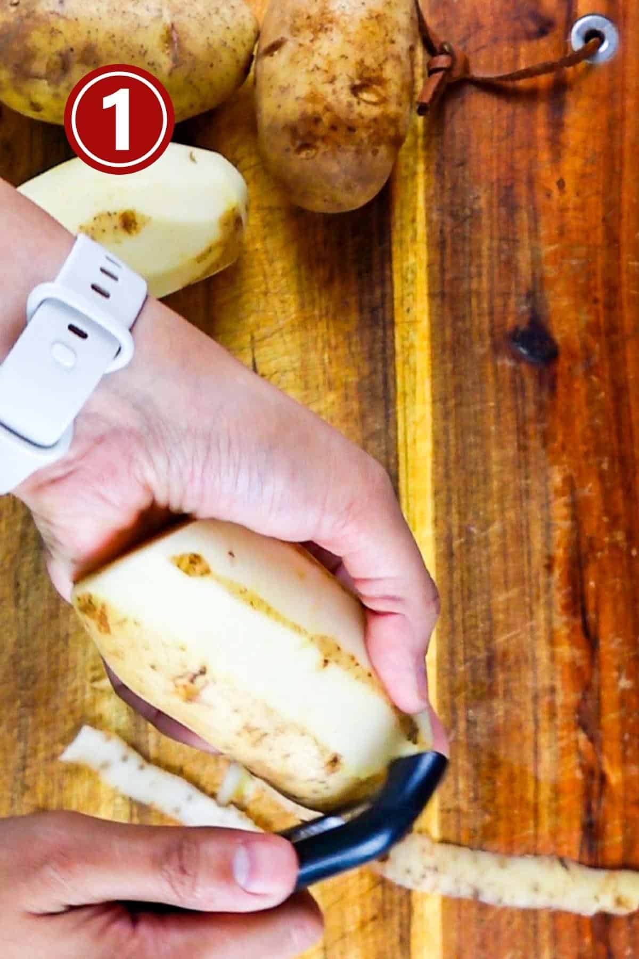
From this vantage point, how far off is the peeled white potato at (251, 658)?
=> 417 mm.
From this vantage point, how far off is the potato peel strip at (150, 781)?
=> 516 mm.
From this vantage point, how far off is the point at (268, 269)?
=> 561 mm.
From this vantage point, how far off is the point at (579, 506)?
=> 517 mm.
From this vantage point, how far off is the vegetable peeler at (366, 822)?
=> 407 mm.
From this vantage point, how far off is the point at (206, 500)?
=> 424 mm.
